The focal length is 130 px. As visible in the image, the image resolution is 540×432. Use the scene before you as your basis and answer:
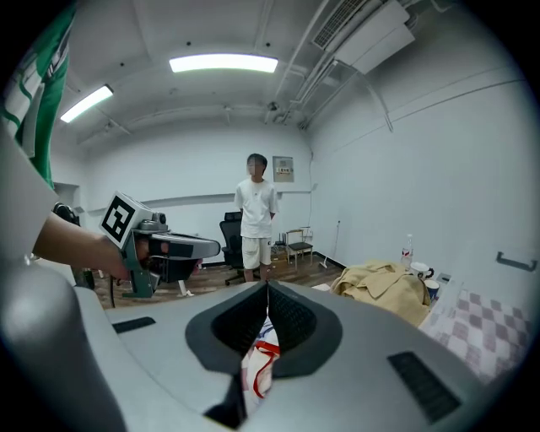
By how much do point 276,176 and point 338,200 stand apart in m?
1.273

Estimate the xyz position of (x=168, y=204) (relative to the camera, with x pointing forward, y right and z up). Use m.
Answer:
(2.033, -1.909, 0.262)

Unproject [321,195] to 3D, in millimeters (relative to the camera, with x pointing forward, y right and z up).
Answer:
(2418, 1054, 463)

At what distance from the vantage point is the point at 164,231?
19.1cm

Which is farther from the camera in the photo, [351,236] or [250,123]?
[250,123]

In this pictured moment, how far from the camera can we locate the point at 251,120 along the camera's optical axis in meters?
2.236

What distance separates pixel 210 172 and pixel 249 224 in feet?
4.994

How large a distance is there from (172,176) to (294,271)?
2.806 m

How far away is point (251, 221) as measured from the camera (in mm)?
1318

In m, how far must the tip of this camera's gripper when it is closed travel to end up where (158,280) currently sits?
0.169

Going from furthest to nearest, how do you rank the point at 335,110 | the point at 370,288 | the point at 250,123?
the point at 250,123 > the point at 335,110 > the point at 370,288

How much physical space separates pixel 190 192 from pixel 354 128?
9.601ft

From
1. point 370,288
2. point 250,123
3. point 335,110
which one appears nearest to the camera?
point 370,288

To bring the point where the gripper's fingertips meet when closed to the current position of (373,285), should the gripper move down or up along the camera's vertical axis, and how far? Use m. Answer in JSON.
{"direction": "down", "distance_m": 0.166}

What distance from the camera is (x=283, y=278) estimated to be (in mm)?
1923

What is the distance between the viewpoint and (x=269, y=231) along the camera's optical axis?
4.563 ft

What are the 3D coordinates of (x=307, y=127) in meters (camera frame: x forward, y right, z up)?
(2.490, 0.877, 2.077)

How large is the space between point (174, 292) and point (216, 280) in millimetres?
686

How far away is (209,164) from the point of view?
7.024 ft

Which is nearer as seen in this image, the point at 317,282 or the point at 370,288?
the point at 370,288

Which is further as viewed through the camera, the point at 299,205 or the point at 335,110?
the point at 299,205

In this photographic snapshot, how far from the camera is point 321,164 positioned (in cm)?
230.6

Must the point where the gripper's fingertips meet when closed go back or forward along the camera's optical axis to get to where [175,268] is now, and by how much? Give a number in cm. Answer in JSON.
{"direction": "forward", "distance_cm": 5.9}

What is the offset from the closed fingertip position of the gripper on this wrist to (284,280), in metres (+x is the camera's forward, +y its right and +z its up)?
(1.741, 0.247, -0.909)

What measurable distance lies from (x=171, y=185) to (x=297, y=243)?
265.0cm

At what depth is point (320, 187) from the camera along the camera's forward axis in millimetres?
2444

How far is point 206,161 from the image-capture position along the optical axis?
2.118 metres
